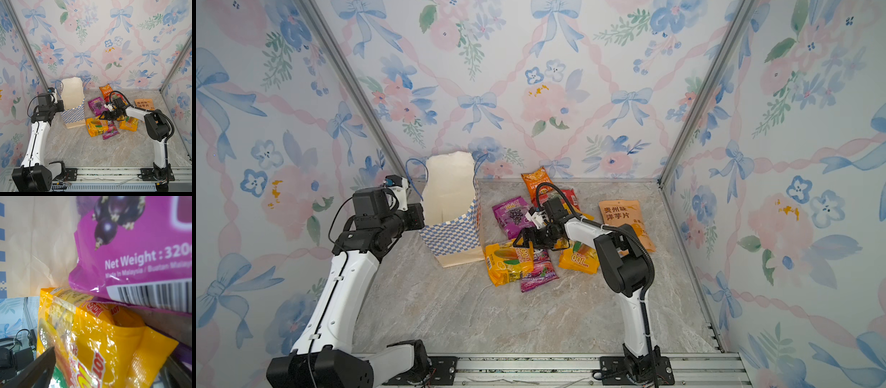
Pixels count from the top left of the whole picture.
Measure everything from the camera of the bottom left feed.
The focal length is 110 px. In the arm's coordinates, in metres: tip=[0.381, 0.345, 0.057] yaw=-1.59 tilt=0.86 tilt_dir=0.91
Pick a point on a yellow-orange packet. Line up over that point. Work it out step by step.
Yellow-orange packet: pixel (102, 337)
Where the gripper would land: (108, 353)
Gap right in the image ≈ 0.013 m (measured in the arm's xy plane; from this camera angle, the point appears left of the landing spot)
Gap up in the image ≈ 0.022 m
Image right, in the arm's axes = (cos(yaw), sin(yaw)) = (cos(-1.59), sin(-1.59)) = (-0.019, -1.000)
Image up, in the arm's axes = (-sin(yaw), cos(yaw)) = (1.000, -0.019)
Move = gap right · image right + gap up · image up = 0.013 · (-0.019, -1.000) + 0.022 · (1.000, -0.019) = (0.022, -0.013) m
Target = tip + move = (0.381, 0.345) + (0.022, -0.013) = (0.403, 0.332) m
Length of the move = √(0.022² + (-0.013)²) = 0.026 m
Lined up to begin with (within 0.02 m)? 0.026 ≥ 0.02, so no
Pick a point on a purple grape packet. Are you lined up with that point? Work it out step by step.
Purple grape packet: pixel (160, 254)
Where the gripper would land: (108, 353)
Gap right in the image ≈ 0.050 m
Gap up in the image ≈ 0.065 m
Image right, in the arm's axes = (cos(yaw), sin(yaw)) = (cos(-1.59), sin(-1.59)) = (-0.019, -1.000)
Image up, in the arm's axes = (-sin(yaw), cos(yaw)) = (1.000, -0.019)
Move = gap right · image right + gap up · image up = 0.050 · (-0.019, -1.000) + 0.065 · (1.000, -0.019) = (0.064, -0.051) m
Target = tip + move = (0.381, 0.345) + (0.064, -0.051) = (0.445, 0.294) m
Length of the move = √(0.064² + (-0.051)²) = 0.082 m
Lined up (within 0.02 m)? 0.082 ≥ 0.02, so no
